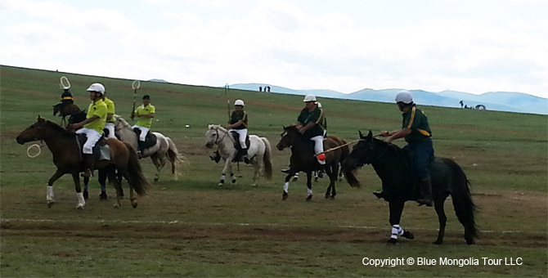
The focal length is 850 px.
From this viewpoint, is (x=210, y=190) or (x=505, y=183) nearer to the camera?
(x=210, y=190)

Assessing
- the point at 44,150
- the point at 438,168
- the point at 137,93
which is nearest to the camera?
the point at 438,168

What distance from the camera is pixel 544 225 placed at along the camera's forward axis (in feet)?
59.8

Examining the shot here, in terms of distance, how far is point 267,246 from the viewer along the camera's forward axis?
46.9 feet

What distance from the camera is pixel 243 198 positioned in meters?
21.7

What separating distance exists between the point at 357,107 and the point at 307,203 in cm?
5167

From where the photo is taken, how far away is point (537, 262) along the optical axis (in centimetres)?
1331

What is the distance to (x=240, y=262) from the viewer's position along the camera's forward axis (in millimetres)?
12664

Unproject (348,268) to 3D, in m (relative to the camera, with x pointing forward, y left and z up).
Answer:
(12.32, -1.07, -1.87)

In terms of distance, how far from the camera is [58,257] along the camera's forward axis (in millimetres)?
12742

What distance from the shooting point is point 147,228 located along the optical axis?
634 inches

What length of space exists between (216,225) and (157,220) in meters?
1.31

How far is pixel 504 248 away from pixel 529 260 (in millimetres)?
1115

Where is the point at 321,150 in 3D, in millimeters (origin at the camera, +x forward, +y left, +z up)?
(21969, -1212, -306)

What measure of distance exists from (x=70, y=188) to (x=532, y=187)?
558 inches

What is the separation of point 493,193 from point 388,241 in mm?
10903

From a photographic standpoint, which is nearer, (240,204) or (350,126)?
(240,204)

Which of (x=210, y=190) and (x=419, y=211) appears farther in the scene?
(x=210, y=190)

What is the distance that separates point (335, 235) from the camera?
51.6 ft

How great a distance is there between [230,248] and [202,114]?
42.5 meters

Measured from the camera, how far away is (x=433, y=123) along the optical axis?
57312 millimetres

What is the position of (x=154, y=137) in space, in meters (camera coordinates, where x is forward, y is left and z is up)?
(25.05, 3.50, 0.04)

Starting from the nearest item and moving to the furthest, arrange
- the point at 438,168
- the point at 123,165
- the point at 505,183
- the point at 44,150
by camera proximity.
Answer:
the point at 438,168
the point at 123,165
the point at 505,183
the point at 44,150
